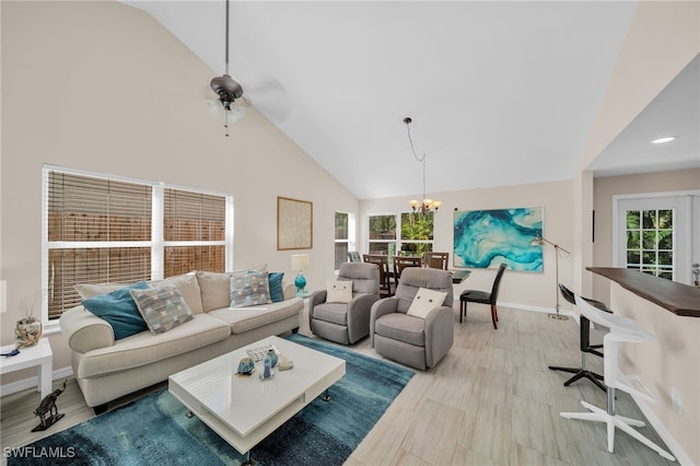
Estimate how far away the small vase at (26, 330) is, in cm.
212.3
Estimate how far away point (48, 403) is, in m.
1.808
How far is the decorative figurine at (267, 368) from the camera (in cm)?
183.2
